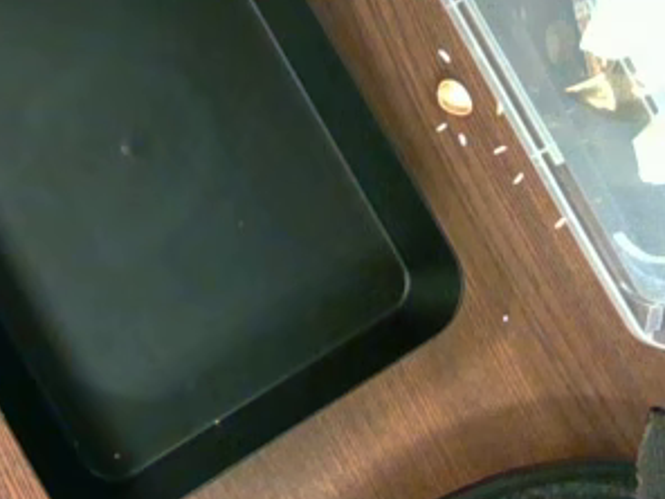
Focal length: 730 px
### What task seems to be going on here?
Probably clearing up small scattered bits

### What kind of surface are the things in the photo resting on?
They are resting on a brown surface with a wood-grain look.

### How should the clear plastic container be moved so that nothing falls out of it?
Keep it level and upright

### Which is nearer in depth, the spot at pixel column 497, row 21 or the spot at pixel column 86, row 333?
The spot at pixel column 86, row 333

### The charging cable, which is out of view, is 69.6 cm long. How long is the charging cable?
The charging cable is 69.6 cm long.

